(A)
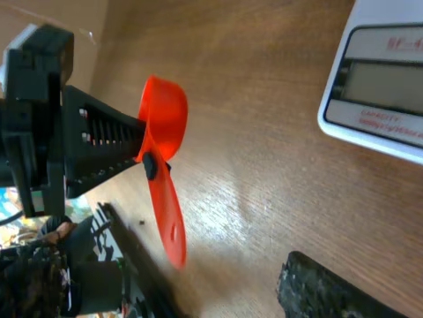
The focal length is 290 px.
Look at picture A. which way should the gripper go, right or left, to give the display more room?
left
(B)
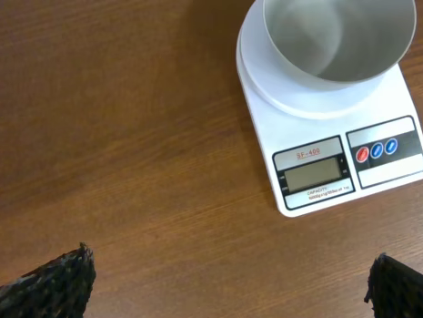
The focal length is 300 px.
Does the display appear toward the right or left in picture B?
right
